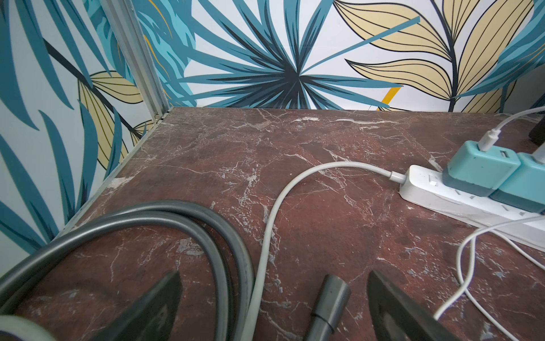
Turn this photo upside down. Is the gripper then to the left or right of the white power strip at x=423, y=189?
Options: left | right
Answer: right
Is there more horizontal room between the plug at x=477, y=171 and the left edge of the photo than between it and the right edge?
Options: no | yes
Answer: yes
